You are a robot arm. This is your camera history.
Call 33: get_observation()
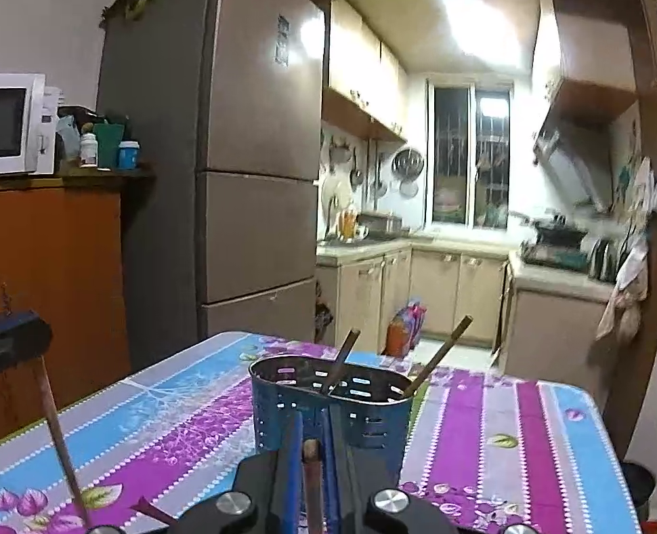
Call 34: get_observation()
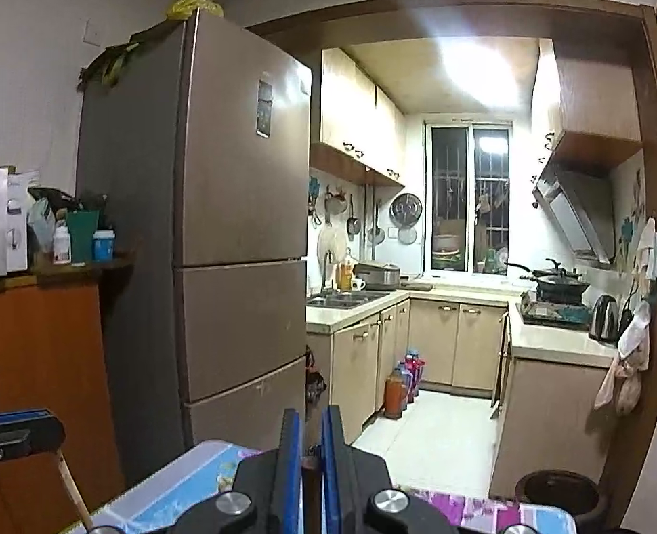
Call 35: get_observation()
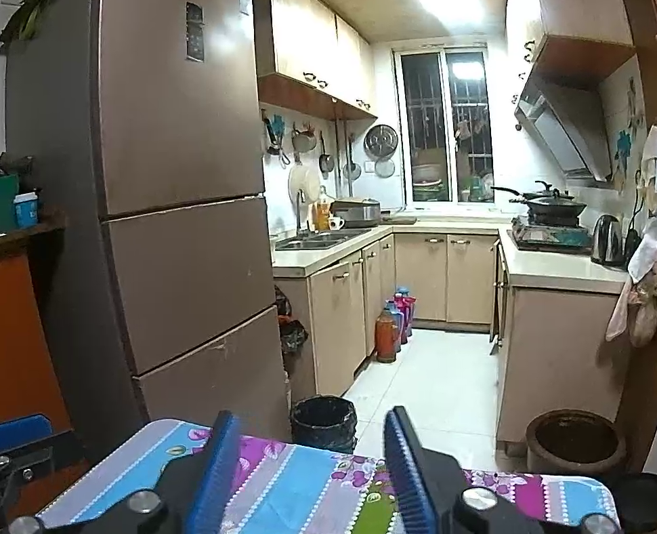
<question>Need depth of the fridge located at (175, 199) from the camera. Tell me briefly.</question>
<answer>0.91 m or so.</answer>
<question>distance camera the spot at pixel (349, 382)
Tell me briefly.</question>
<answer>Maybe 2.21 m.</answer>
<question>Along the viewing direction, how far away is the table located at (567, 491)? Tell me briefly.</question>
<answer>The depth is 0.43 m.</answer>
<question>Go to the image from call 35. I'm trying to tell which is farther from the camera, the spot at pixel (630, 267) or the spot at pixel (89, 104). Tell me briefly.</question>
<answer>The spot at pixel (630, 267) is more distant.</answer>
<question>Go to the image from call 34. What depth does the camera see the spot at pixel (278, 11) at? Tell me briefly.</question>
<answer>It's 1.57 m away.</answer>
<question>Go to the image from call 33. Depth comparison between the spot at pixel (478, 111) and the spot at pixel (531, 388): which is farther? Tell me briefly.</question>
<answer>Looks like the spot at pixel (478, 111).</answer>
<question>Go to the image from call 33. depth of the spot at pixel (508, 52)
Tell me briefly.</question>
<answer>2.65 m from the camera.</answer>
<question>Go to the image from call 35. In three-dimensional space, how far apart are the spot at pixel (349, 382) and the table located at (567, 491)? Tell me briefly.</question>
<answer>Around 1.82 m, point to point.</answer>
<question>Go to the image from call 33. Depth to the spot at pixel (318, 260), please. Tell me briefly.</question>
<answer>I'd say 1.98 m.</answer>
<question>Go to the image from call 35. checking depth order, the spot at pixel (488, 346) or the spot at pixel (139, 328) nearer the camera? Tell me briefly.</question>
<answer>Going with the spot at pixel (139, 328).</answer>
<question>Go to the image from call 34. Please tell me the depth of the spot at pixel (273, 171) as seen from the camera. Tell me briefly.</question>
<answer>It's about 1.25 m away.</answer>
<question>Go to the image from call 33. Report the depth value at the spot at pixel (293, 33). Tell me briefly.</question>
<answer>Roughly 1.24 m.</answer>
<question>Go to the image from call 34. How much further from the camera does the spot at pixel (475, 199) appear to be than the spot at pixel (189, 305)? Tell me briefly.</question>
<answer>Estimated 2.52 m.</answer>
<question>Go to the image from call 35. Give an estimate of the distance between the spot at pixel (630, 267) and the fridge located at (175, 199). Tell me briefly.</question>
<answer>That's roughly 1.35 m.</answer>
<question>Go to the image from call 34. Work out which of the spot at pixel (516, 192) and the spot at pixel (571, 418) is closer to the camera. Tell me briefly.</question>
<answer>Should be the spot at pixel (571, 418).</answer>
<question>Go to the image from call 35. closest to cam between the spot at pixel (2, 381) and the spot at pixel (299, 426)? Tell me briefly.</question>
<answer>The nearer one is the spot at pixel (2, 381).</answer>
